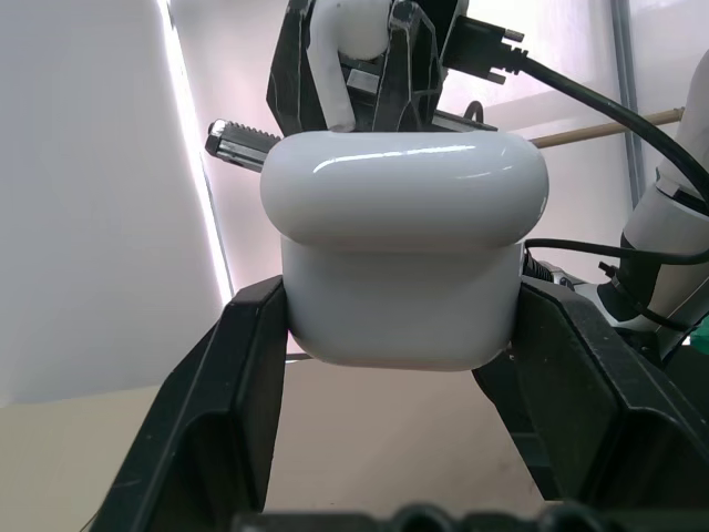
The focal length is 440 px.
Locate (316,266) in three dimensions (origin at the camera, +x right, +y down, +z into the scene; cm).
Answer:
(-0.8, 0.0, 8.7)

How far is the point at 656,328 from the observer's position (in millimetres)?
293

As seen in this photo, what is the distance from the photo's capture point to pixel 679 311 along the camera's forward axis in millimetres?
282

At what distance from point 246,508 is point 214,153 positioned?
10.5 cm

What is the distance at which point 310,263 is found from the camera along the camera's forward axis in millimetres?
87

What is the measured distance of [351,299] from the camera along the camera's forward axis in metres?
0.09

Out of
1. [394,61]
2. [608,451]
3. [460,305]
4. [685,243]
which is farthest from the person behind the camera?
[685,243]

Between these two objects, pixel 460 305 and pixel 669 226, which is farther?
pixel 669 226

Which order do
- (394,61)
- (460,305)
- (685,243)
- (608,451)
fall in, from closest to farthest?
(608,451)
(460,305)
(394,61)
(685,243)

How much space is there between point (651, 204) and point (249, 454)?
30.5 centimetres

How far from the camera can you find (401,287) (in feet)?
0.28

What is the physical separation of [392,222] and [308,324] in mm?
31

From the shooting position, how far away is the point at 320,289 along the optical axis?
8.8 cm

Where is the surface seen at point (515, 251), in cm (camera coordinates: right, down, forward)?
(3.1, -0.3, 8.3)

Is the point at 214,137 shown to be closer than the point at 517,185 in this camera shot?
No

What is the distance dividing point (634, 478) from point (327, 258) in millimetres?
60

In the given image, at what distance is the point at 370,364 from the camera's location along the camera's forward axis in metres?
0.09

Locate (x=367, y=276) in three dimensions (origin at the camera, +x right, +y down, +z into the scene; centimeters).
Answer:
(0.2, 0.2, 8.6)

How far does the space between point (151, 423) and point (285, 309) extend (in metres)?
0.04

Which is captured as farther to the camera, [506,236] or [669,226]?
[669,226]

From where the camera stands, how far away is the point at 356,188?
7.2cm

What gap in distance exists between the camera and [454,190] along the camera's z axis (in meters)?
0.07

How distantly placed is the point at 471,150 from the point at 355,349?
0.150 ft
